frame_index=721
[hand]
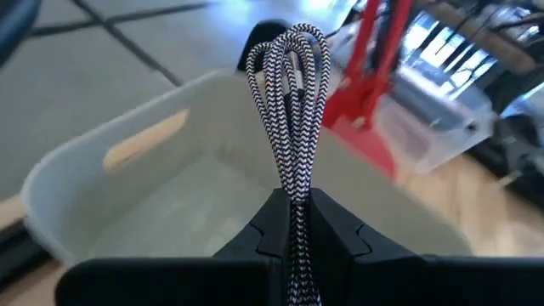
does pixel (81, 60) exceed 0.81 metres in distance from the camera Yes.
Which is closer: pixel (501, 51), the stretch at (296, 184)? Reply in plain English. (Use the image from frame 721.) The stretch at (296, 184) is closest.
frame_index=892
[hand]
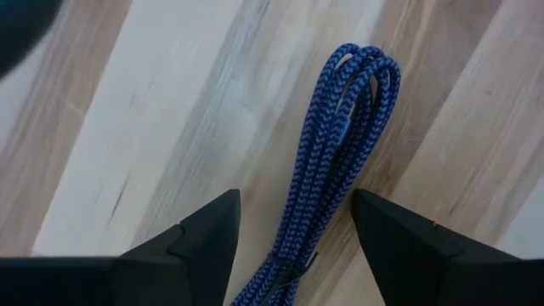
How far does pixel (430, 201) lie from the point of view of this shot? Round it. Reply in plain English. Roughly 0.11 metres.
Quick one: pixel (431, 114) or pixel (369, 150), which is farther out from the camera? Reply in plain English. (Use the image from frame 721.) Pixel (431, 114) is the more distant one.
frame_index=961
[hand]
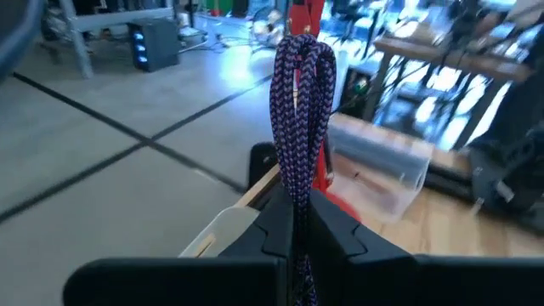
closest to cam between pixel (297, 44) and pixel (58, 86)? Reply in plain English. Pixel (297, 44), I think.
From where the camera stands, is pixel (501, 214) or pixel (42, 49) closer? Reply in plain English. pixel (501, 214)
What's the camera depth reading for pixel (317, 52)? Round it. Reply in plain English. That's 0.09 metres.
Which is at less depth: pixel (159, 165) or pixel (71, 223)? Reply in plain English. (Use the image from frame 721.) I'd say pixel (71, 223).
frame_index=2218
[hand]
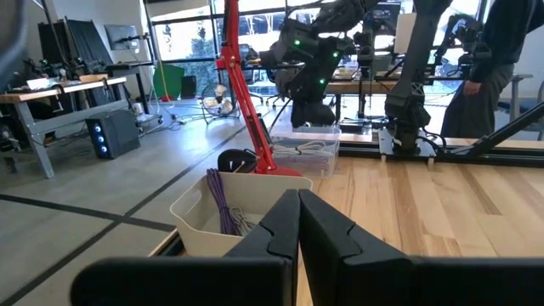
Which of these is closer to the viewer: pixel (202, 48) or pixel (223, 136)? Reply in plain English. Pretty sure it's pixel (223, 136).
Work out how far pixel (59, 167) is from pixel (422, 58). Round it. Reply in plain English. Roughly 3.63 metres in a straight line.
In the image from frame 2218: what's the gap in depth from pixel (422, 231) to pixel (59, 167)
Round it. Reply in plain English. About 2.57 metres further away.
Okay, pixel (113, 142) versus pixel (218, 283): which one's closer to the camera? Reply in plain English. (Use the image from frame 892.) That's pixel (218, 283).
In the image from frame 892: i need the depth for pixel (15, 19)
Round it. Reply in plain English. It's 0.12 metres away.
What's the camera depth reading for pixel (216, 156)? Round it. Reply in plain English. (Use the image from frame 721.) 0.23 metres.
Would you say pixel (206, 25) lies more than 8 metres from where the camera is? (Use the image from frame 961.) No.
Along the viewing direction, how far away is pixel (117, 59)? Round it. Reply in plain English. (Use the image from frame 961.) I'd say 3.25 metres.
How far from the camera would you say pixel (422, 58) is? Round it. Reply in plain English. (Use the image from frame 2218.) Its depth is about 0.62 metres.
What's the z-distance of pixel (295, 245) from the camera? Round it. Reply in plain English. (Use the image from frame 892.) Pixel (295, 245) sits about 0.10 metres away.
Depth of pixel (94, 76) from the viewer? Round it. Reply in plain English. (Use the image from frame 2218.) 3.19 metres.
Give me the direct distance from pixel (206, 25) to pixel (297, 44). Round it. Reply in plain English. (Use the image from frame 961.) 5.00 metres
